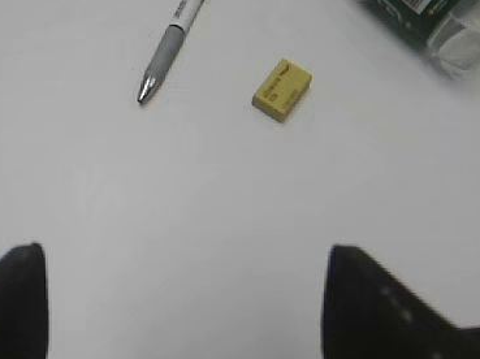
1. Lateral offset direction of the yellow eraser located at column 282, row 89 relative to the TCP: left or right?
right
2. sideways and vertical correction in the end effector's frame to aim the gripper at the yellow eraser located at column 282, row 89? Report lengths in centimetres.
right 6.2, then down 4.4
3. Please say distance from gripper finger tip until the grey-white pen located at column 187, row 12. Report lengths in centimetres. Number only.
29.3
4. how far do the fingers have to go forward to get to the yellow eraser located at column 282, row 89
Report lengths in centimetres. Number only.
25.0
